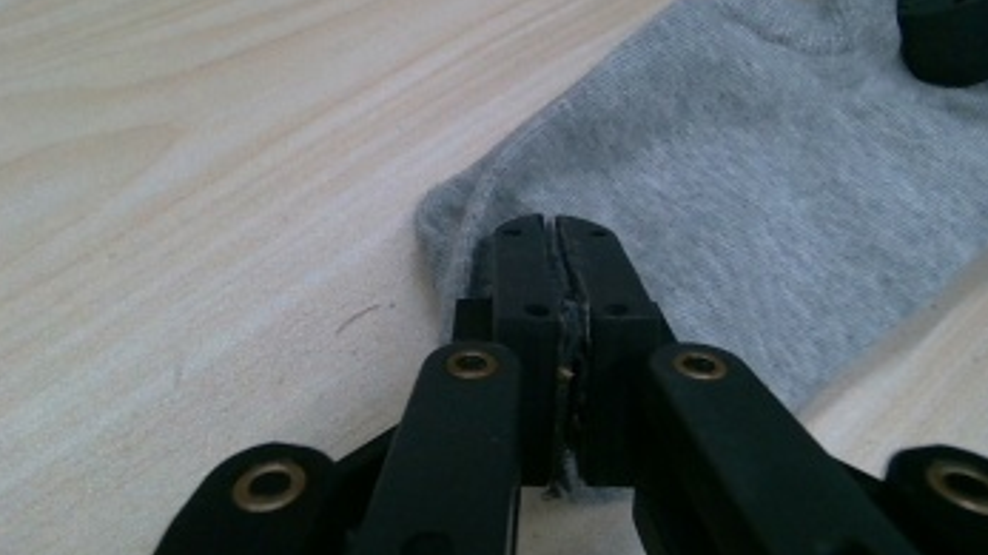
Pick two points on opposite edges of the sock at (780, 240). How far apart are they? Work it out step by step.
Actual size ≈ 7.3 cm
Edges: (626, 42), (867, 352)
Apparent size = √((867 − 626)² + (352 − 42)²) = 393 px
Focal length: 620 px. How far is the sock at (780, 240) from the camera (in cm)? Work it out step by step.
Distance = focal length × actual size ÷ apparent size = 620 × 7.3 ÷ 393 = 11.5 cm
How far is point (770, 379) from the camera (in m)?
0.097
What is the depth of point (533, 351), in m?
0.077
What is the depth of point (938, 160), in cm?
12.9
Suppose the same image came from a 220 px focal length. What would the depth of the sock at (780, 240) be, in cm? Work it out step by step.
Distance = focal length × actual size ÷ apparent size = 220 × 7.3 ÷ 393 = 4.1 cm
